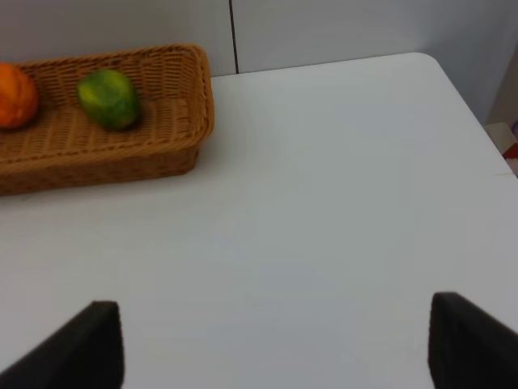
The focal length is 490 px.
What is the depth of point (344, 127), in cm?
57.6
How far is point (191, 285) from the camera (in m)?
0.44
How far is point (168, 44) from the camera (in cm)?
59.4
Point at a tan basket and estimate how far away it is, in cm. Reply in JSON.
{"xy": [105, 162], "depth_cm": 48.0}
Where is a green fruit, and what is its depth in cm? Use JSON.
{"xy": [107, 99], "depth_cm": 54.8}
